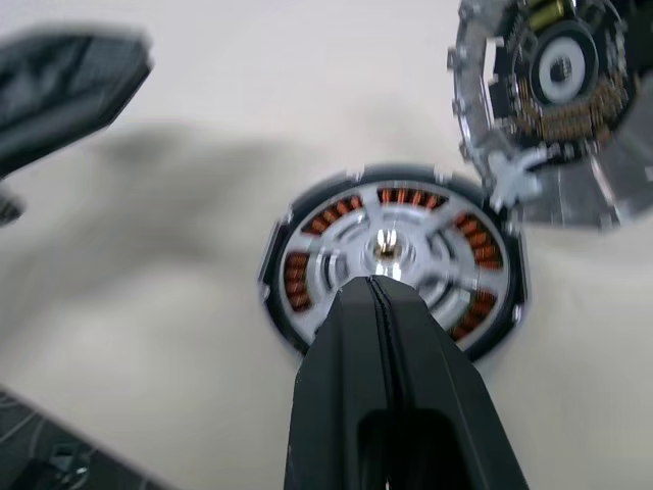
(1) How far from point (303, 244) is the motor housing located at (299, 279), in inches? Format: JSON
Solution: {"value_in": 0.5}
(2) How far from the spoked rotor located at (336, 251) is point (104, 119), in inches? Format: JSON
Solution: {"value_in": 3.6}
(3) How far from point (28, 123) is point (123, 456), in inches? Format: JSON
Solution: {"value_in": 4.6}
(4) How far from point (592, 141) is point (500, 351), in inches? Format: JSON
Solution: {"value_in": 2.8}
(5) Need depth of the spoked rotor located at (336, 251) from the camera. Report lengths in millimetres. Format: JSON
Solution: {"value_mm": 145}
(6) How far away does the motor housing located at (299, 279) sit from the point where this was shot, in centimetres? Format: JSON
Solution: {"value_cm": 14.3}
